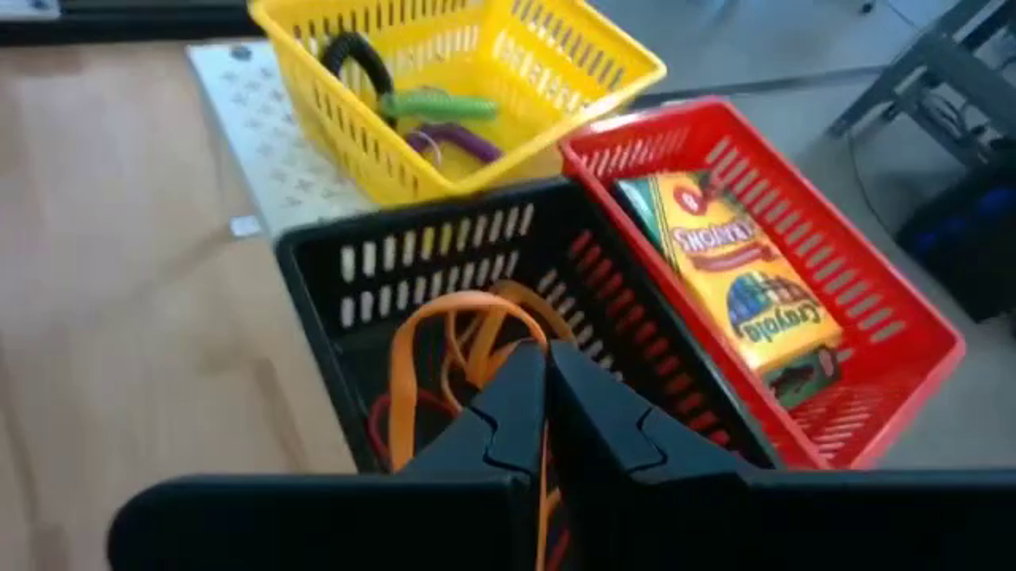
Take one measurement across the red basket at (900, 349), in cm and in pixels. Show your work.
Physical size ≈ 15.4 cm
Edge pixels: (606, 121), (902, 429)
Size in the image = sqrt((902 - 606)^2 + (429 - 121)^2) = 427 px
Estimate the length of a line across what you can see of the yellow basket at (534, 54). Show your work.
Physical size ≈ 14.1 cm
Edge pixels: (292, 102), (626, 102)
Size in the image = 626 - 292 = 334 px
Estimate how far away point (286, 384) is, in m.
0.307
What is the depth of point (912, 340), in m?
0.216
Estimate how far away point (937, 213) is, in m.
2.118
